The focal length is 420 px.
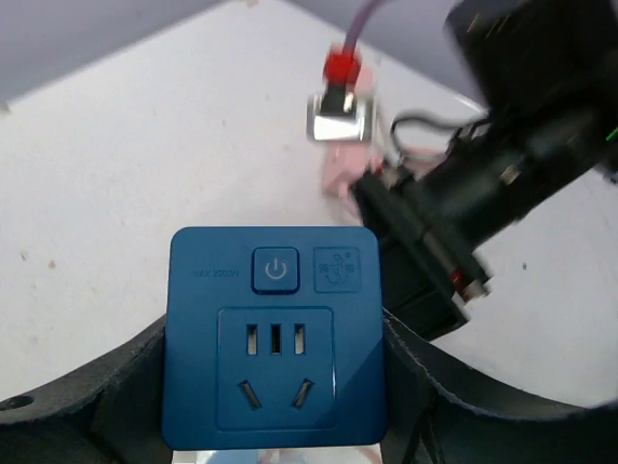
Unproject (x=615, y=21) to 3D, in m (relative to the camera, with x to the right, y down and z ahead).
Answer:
(0.136, -0.094, 0.189)

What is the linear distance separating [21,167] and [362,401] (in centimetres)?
45.5

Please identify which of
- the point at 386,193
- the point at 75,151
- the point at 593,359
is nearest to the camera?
the point at 386,193

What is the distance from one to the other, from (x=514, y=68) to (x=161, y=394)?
0.208m

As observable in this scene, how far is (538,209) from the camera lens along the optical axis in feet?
1.689

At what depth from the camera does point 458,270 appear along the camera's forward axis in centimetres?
23.4

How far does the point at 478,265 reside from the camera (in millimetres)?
232

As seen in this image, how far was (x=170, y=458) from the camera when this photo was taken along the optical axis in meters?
0.113

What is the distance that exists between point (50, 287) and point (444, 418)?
37.9cm

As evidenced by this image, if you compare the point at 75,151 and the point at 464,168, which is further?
the point at 75,151

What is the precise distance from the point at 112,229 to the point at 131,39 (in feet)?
1.084

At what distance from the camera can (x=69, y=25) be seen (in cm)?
52.1

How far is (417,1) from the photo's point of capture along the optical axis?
0.632 metres

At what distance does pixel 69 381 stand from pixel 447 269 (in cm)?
19.5

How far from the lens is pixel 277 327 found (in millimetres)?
112

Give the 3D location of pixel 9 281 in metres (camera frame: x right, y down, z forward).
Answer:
(-0.257, 0.043, 0.354)

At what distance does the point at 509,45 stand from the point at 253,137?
34.3 cm

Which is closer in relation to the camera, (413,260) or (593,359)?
(413,260)

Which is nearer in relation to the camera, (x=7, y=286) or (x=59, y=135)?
(x=7, y=286)

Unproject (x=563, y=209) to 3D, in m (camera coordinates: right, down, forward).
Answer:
(0.316, -0.028, 0.522)

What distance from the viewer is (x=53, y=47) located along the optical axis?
51.9 cm

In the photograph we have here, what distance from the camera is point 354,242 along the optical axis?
118 mm

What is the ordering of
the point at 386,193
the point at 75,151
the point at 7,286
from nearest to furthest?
the point at 386,193, the point at 7,286, the point at 75,151
